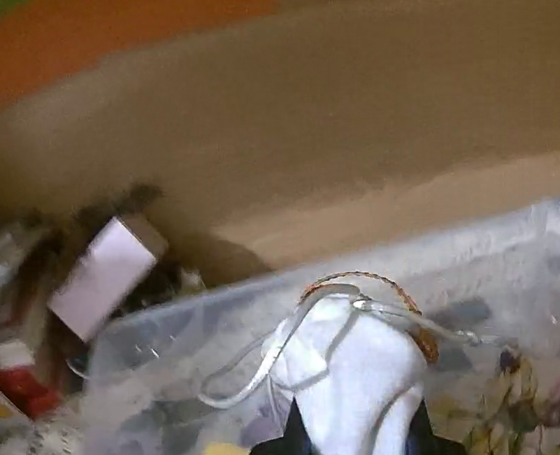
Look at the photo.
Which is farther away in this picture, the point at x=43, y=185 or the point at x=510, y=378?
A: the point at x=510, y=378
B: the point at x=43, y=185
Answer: B
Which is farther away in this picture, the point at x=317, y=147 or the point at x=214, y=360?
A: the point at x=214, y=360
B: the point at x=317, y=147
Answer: B
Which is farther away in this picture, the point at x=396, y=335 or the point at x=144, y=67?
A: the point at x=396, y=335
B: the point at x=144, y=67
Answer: B
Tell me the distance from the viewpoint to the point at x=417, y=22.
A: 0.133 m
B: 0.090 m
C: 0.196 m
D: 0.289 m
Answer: D
